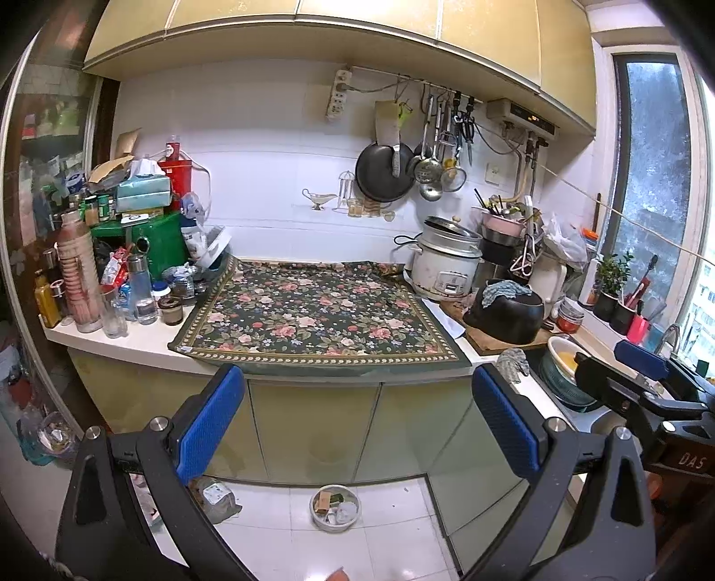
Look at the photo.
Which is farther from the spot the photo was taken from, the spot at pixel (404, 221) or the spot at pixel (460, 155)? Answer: The spot at pixel (404, 221), I'd say.
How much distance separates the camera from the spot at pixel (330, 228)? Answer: It's 40.4 inches away.
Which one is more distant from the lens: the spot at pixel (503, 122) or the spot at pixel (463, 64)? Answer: The spot at pixel (503, 122), it's more distant.
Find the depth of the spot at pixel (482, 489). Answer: Looks like 24.5 inches.
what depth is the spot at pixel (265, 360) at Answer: It's about 22.5 inches away.
